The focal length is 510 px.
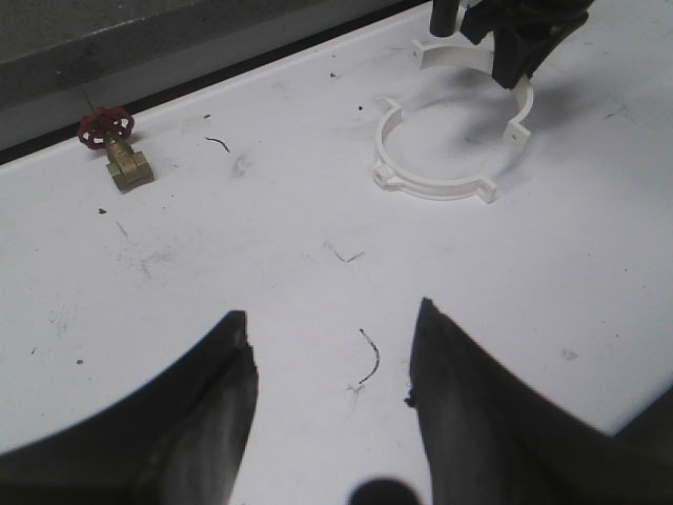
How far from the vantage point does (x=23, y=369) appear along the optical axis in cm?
36.9

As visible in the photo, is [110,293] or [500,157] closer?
[110,293]

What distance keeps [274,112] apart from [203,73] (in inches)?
3.87

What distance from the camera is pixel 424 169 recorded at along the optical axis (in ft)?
1.583

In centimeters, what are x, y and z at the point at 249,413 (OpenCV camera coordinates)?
(-2.0, 4.1, 11.6)

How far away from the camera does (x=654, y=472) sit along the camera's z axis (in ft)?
0.209

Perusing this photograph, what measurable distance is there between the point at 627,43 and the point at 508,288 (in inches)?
15.15

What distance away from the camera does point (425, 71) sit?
0.576 metres

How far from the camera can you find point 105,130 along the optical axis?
1.580ft

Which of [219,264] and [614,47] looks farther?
[614,47]

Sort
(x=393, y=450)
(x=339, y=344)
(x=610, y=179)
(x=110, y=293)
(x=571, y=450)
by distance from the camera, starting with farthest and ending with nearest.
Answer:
(x=610, y=179) → (x=110, y=293) → (x=339, y=344) → (x=393, y=450) → (x=571, y=450)

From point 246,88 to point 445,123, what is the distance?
21.7cm

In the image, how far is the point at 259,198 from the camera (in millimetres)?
465

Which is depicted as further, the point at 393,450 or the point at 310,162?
the point at 310,162

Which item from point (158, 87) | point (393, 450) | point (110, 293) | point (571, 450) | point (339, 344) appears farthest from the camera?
point (158, 87)

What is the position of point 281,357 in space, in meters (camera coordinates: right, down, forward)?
(-0.040, 0.092, 0.371)

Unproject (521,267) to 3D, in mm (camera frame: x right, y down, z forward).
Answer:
(147, 31, 414)

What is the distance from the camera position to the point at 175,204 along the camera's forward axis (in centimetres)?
46.2

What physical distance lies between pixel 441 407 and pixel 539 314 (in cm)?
31.3

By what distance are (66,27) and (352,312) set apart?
1.189 feet

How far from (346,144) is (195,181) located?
0.488 ft

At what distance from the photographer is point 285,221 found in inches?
17.64

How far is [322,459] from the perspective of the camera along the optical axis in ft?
1.077
